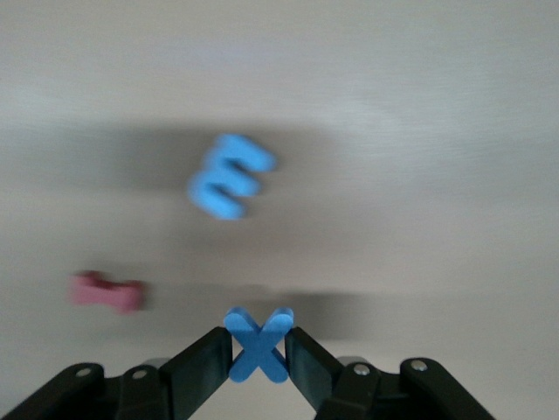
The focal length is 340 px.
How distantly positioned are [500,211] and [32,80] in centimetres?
22.6

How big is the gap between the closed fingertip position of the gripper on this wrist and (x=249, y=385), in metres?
0.04

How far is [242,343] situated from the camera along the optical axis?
13.5cm

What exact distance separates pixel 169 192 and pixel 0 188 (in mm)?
83

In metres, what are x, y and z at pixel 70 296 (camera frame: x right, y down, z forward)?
(-0.110, 0.044, 0.174)

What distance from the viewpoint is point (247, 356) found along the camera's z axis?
0.14 metres

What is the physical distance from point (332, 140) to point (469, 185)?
6.8 centimetres

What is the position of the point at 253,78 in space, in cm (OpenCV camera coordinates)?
(-1.2, -6.0, 15.1)

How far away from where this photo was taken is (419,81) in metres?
0.15

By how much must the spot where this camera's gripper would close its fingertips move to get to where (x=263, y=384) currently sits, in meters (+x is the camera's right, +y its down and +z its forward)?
(0.001, 0.034, 0.018)

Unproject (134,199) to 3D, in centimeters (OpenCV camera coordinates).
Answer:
(-7.1, -0.6, 16.3)

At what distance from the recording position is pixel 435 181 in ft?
0.52

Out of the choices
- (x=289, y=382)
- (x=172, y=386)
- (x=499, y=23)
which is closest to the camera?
(x=172, y=386)

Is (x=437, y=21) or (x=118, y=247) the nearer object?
(x=437, y=21)

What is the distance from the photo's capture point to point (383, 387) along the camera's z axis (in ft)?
0.33

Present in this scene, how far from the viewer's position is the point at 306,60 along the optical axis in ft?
0.49

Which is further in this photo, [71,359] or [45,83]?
[71,359]

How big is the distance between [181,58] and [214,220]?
75 mm

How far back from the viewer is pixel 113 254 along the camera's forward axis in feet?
0.55

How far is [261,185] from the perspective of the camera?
0.526 ft

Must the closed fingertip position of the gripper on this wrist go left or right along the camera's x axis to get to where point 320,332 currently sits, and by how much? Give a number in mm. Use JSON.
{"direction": "right", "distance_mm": 31}

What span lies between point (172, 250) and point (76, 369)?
72 millimetres

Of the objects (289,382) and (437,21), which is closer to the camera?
(437,21)

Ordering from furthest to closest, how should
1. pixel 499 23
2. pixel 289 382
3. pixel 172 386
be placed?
pixel 289 382 → pixel 499 23 → pixel 172 386

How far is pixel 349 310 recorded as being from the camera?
172 millimetres

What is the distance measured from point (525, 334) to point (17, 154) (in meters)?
0.27

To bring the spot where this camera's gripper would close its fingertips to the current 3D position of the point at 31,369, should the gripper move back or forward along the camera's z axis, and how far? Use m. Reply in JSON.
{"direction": "forward", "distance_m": 0.019}
